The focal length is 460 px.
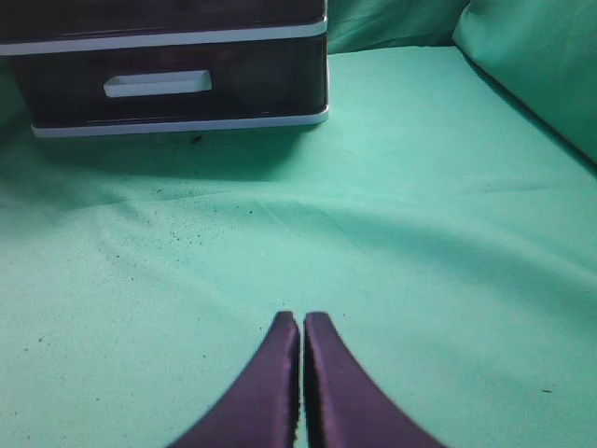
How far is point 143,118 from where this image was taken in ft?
1.596

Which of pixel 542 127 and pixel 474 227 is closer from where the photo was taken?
pixel 474 227

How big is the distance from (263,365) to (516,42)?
1.566ft

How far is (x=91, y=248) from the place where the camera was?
0.338 metres

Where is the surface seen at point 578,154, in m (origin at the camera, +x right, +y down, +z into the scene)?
(0.229, -0.043, 0.380)

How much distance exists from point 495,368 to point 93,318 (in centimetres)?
23.1

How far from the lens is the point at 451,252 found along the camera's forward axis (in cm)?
29.8

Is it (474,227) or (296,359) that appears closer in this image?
(296,359)

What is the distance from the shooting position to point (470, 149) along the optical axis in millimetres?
401

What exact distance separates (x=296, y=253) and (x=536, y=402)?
0.526 ft

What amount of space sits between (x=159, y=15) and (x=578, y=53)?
36.1cm

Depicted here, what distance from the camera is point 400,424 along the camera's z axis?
70 mm

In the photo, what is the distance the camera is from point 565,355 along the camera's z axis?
0.234 m

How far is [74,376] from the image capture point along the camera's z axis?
0.252 m

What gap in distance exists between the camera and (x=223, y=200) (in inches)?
14.56

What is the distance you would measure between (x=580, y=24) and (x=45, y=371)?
455 mm

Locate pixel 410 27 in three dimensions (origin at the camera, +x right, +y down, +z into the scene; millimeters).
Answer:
(152, -248, 636)

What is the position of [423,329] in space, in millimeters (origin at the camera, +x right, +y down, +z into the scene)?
(68, 67, 254)

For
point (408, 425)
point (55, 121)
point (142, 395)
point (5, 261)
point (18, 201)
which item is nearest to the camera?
point (408, 425)

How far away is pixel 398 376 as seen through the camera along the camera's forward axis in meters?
0.234

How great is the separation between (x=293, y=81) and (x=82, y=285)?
0.266 m

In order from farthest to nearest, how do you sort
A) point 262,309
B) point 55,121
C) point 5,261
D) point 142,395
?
1. point 55,121
2. point 5,261
3. point 262,309
4. point 142,395

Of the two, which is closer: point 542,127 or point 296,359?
point 296,359
